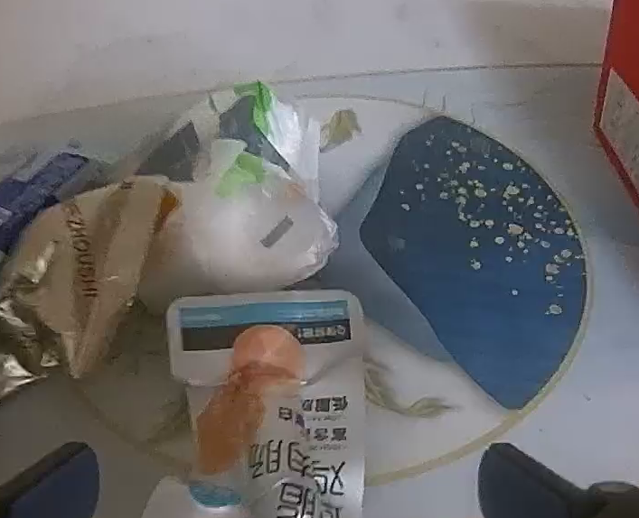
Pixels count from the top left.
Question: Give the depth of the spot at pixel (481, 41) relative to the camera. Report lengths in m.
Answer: Somewhere near 0.445 m.

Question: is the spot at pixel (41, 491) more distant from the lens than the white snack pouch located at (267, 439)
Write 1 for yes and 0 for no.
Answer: 0

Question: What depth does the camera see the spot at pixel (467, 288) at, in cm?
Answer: It's about 27.8 cm away.

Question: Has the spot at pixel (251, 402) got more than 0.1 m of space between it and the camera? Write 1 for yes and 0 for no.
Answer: 1

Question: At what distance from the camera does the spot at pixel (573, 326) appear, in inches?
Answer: Depth: 10.3 in.

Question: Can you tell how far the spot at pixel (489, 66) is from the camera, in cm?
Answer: 41.9 cm.

